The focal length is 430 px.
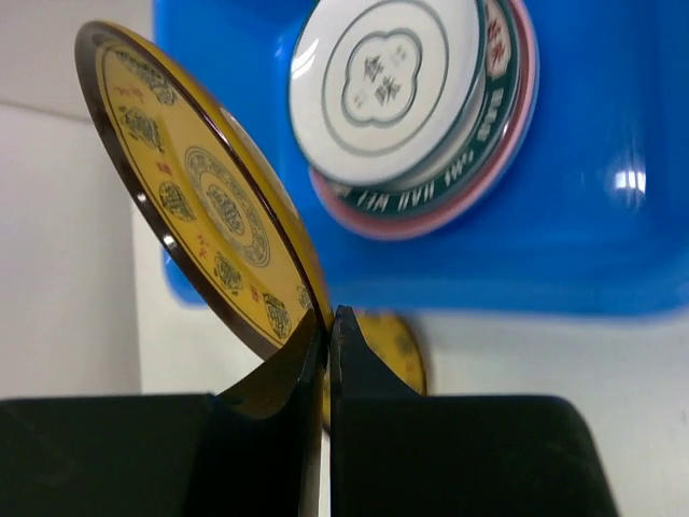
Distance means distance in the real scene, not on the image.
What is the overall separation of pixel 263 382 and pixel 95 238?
2.611 ft

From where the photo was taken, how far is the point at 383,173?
0.327 meters

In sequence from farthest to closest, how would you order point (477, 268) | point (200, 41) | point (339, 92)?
1. point (200, 41)
2. point (339, 92)
3. point (477, 268)

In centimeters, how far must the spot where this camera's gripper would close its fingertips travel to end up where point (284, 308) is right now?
3.6

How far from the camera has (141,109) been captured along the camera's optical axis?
0.166 meters

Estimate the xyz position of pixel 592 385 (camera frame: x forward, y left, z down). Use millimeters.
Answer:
(270, -158, 79)

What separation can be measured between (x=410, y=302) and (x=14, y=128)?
750mm

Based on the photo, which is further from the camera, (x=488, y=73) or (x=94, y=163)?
(x=94, y=163)

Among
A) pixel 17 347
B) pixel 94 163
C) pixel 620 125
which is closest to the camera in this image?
pixel 620 125

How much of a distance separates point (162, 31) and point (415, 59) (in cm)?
23.3

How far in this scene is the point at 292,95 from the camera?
1.221ft

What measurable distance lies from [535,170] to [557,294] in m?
0.136

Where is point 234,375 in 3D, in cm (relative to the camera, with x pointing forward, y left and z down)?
(53.4, 14.1, 14.3)

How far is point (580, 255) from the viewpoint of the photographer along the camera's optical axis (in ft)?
0.852

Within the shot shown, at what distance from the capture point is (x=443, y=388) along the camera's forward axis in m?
0.341

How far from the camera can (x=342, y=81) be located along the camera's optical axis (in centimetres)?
35.8

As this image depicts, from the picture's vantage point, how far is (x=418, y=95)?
315 mm

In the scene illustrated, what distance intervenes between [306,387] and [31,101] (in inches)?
31.51

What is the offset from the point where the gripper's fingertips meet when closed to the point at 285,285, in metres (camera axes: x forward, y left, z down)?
(0.020, 0.019, -0.010)

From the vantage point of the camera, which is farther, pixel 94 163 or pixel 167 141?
pixel 94 163

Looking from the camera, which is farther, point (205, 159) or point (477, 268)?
point (477, 268)

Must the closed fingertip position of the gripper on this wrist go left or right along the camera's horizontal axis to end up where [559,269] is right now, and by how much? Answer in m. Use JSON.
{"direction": "right", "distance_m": 0.122}

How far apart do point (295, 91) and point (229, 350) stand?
12.93 inches

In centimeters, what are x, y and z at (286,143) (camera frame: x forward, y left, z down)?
(44.8, 6.3, -12.4)

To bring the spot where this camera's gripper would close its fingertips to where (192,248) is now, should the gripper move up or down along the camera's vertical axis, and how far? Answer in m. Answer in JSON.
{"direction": "up", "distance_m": 0.026}

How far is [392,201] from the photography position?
320mm

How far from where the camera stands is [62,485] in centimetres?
3.0
